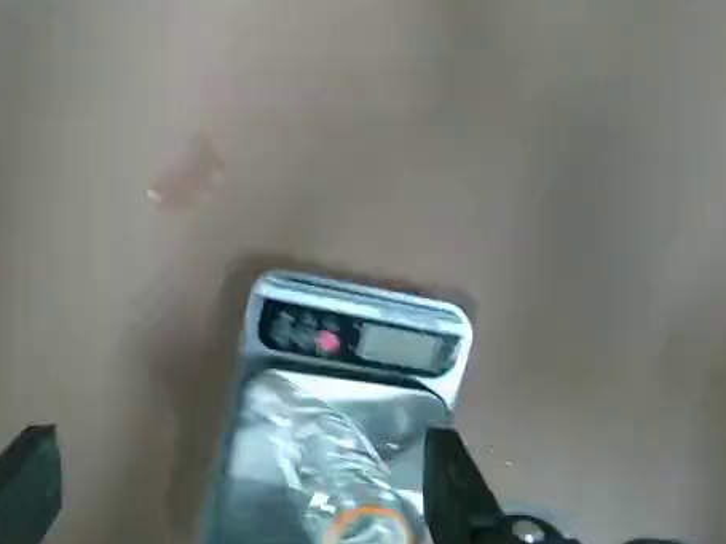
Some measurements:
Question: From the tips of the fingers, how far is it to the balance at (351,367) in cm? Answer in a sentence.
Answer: The separation between the fingertips and the balance at (351,367) measures 25.2 centimetres.

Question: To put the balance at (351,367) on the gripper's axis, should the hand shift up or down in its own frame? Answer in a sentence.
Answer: In the tool frame, pointing straight at the balance at (351,367) requires the gripper to move down.

